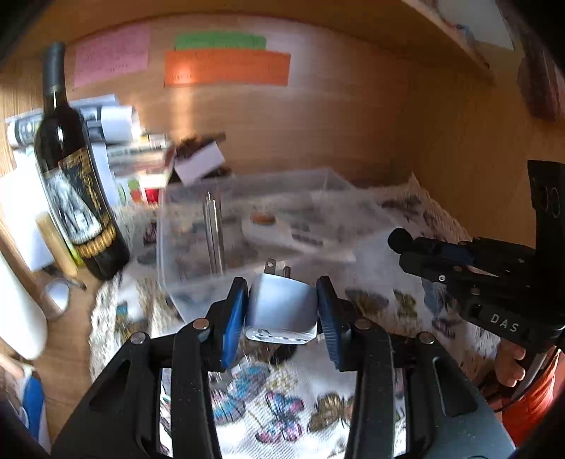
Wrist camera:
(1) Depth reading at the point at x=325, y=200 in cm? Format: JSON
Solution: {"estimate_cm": 36.0}
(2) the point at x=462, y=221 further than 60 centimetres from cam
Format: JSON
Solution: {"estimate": false}
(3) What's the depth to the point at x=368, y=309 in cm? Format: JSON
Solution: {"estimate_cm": 22.6}
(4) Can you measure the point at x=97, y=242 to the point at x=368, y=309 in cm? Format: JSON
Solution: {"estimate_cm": 32.0}
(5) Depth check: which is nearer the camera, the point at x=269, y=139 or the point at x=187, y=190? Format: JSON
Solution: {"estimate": "point at x=187, y=190"}
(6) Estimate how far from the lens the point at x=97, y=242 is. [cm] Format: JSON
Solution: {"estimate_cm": 17.7}
